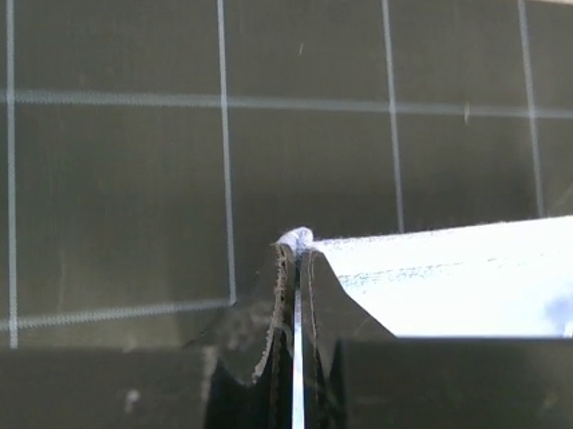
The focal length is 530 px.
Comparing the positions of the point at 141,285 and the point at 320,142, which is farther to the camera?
the point at 320,142

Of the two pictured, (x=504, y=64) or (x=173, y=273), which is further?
(x=504, y=64)

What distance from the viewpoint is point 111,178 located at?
0.264 metres

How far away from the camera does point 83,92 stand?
26.2cm

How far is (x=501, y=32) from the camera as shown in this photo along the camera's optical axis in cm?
34.2

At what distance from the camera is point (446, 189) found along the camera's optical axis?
0.322 m

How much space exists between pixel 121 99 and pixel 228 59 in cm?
6.1

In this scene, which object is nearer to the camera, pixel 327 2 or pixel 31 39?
pixel 31 39

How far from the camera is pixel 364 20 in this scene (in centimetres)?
31.1

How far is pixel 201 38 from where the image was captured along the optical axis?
281 mm

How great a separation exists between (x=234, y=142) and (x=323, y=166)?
0.052 m

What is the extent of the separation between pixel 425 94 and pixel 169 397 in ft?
1.033

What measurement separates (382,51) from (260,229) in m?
0.132

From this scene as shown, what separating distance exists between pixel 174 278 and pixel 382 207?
0.124 meters

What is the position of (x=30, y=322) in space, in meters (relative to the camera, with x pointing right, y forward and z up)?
(-0.119, 0.250, -0.050)

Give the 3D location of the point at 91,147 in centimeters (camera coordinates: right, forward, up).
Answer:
(-9.6, 26.2, 3.3)

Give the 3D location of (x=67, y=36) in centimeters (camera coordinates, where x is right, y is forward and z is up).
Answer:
(-10.8, 26.1, 8.8)

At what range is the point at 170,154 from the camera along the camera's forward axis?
27.3 centimetres

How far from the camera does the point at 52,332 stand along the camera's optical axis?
252mm

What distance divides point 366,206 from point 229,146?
8.6cm

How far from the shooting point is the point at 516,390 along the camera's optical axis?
3.2cm

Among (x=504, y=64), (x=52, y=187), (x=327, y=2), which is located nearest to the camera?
(x=52, y=187)

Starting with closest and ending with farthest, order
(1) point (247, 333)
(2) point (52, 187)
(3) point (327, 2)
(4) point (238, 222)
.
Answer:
(1) point (247, 333), (2) point (52, 187), (4) point (238, 222), (3) point (327, 2)
